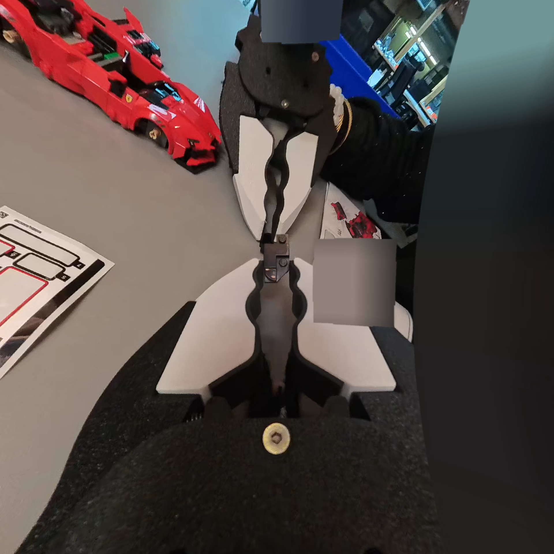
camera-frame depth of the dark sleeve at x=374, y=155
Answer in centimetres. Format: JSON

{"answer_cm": 32.4}

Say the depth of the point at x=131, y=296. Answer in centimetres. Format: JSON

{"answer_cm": 12.8}

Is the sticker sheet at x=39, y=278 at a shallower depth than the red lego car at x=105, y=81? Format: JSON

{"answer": true}

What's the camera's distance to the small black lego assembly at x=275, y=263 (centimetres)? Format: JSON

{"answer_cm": 14.3}

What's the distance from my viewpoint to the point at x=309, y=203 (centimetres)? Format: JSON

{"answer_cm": 29.3}

